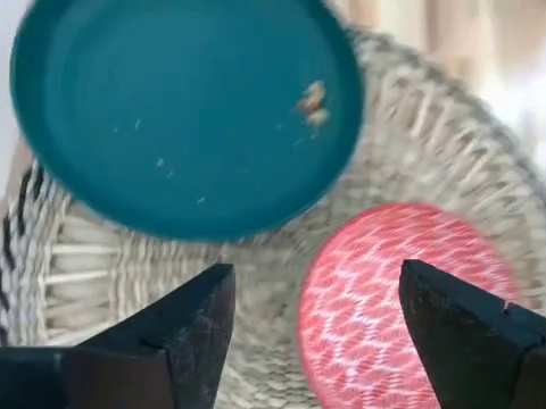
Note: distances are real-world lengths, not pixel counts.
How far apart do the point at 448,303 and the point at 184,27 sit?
9.11 inches

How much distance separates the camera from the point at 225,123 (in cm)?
23.6

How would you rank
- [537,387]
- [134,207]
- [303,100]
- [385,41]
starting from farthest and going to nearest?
[385,41] > [303,100] > [134,207] > [537,387]

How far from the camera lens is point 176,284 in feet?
0.704

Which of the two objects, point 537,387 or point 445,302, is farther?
point 445,302

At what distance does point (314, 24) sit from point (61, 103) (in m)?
0.165

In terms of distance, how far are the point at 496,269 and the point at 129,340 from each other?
0.623 feet

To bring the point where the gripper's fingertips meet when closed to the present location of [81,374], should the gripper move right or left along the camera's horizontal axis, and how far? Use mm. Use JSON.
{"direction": "left", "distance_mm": 35}

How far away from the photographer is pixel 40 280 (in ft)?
0.665

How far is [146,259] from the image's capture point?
0.215 metres

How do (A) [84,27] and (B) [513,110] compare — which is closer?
(A) [84,27]

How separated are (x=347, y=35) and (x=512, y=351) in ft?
0.734

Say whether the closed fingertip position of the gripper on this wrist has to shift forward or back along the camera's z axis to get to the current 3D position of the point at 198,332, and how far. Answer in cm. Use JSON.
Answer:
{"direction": "back", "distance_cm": 3.5}

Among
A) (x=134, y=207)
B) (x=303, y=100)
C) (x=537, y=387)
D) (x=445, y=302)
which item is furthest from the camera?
(x=303, y=100)

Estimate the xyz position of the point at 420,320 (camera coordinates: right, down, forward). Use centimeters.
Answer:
(3.8, 3.0, 9.3)

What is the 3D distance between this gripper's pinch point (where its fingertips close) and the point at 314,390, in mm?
81

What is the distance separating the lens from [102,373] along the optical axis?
0.042 m

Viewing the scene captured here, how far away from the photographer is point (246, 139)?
23.5 cm

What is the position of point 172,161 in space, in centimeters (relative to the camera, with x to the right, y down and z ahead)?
(-6.0, -2.6, 22.3)

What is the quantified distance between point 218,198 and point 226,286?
13.2 centimetres

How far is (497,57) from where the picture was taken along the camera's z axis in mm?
306

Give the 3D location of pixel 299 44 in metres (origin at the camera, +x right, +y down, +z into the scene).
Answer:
(0.018, -0.109, 0.250)

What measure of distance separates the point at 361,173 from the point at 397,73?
0.090 meters

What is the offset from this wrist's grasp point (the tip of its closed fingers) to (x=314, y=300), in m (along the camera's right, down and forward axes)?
(0.004, 0.025, 0.059)

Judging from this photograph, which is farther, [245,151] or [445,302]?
[245,151]

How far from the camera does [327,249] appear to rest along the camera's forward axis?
174mm

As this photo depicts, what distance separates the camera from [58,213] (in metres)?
0.213
